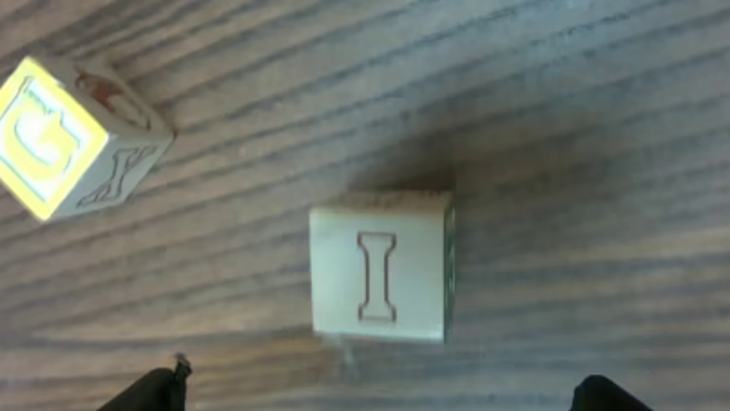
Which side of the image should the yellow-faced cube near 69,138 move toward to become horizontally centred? right
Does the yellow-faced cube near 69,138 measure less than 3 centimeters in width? no
